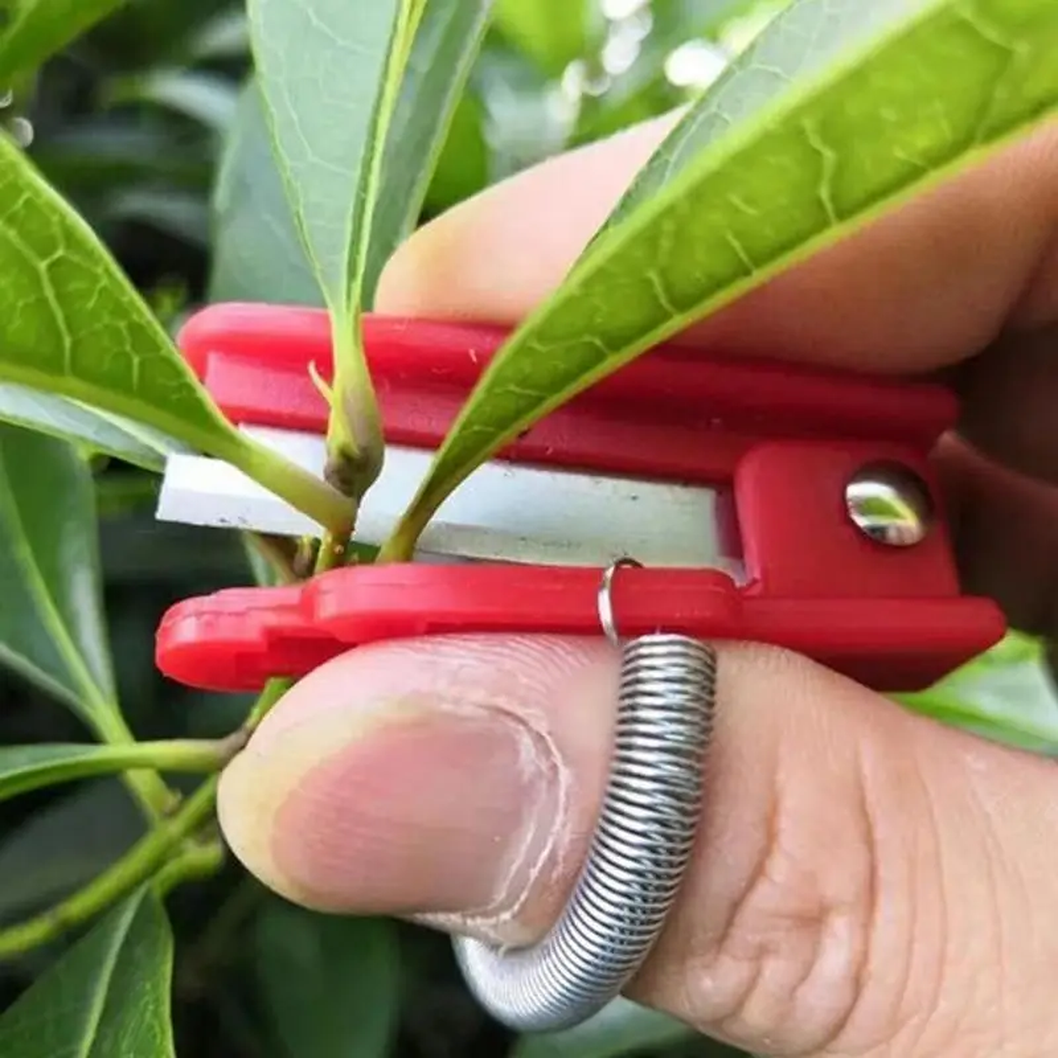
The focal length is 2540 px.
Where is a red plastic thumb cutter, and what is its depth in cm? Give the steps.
Pixel: (593, 556)
Edge pixels: (163, 503), (1003, 628)
Size in the image = sqrt((1003 - 163)^2 + (628 - 503)^2) = 849 px
Actual size: about 6.0 cm
Depth = focal length * actual size / size in the image = 2540 * 6.0 / 849 = 18.0 cm
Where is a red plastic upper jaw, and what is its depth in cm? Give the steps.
Pixel: (581, 431)
Edge pixels: (184, 352), (940, 431)
Size in the image = sqrt((940 - 184)^2 + (431 - 352)^2) = 760 px
Actual size: about 5.5 cm
Depth = focal length * actual size / size in the image = 2540 * 5.5 / 760 = 18.4 cm
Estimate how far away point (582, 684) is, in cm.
16.8
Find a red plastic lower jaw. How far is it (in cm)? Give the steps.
Pixel: (560, 605)
Edge pixels: (163, 624), (1003, 624)
Size in the image = 1003 - 163 = 840 px
Actual size: about 5.6 cm
Depth = focal length * actual size / size in the image = 2540 * 5.6 / 840 = 16.9 cm
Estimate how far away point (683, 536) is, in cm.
18.3
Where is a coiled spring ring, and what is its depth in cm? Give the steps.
Pixel: (618, 844)
Edge pixels: (542, 1030), (697, 642)
Size in the image = sqrt((697 - 542)^2 + (1030 - 642)^2) = 418 px
Actual size: about 2.7 cm
Depth = focal length * actual size / size in the image = 2540 * 2.7 / 418 = 16.4 cm
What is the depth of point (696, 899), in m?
0.174
